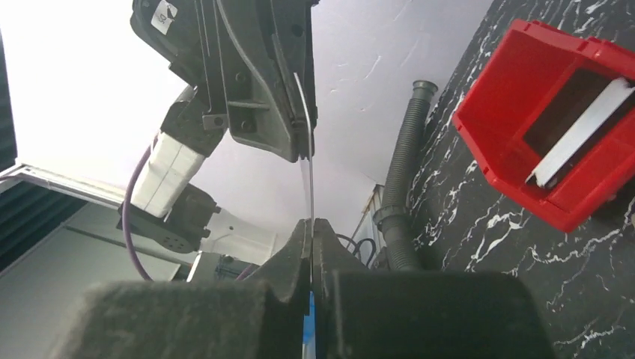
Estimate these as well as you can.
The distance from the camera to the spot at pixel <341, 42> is 67 cm.
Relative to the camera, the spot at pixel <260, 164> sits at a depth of 84 cm.
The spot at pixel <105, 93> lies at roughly 78 cm from the camera.
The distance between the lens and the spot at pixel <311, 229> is 12 cm.
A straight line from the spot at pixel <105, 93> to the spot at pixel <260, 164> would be 41 cm long.
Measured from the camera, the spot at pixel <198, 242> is 49 cm away.
